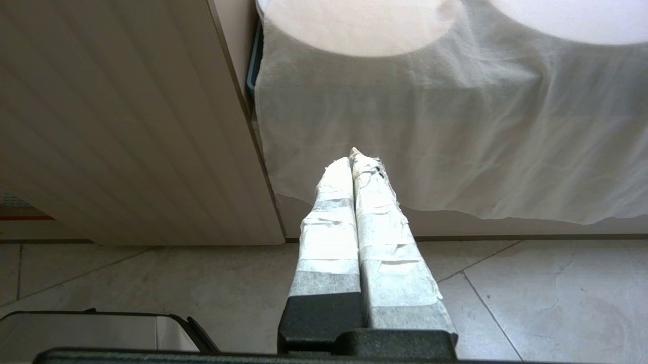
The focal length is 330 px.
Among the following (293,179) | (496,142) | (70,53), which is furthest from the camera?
(293,179)

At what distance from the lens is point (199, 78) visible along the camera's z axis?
31.3 centimetres

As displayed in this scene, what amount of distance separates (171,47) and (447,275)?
63.8 cm

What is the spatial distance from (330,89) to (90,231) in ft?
1.90

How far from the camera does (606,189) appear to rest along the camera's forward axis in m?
0.47

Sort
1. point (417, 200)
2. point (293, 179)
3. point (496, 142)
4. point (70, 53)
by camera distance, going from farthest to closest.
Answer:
point (417, 200) → point (293, 179) → point (496, 142) → point (70, 53)

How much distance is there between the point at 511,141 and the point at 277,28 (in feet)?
1.02

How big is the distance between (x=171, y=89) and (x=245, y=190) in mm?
204

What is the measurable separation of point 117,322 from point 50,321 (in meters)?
0.07

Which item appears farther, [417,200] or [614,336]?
[614,336]

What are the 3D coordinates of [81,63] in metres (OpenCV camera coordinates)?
(-0.224, -0.113, 0.296)

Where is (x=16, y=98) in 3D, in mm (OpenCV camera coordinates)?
(-320, -90, 334)

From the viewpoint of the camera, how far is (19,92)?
0.33 m

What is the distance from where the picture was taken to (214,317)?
65.1cm

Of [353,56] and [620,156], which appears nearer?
[353,56]

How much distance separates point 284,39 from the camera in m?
0.34

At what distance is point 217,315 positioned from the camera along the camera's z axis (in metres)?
0.65

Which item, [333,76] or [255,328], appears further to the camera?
[255,328]

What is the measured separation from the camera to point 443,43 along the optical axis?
1.137 feet

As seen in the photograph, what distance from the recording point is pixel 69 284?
0.70m

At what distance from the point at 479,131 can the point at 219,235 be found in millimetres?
500

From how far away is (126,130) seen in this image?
14.90 inches

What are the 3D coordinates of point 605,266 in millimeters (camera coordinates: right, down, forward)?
(599, 174, 677)
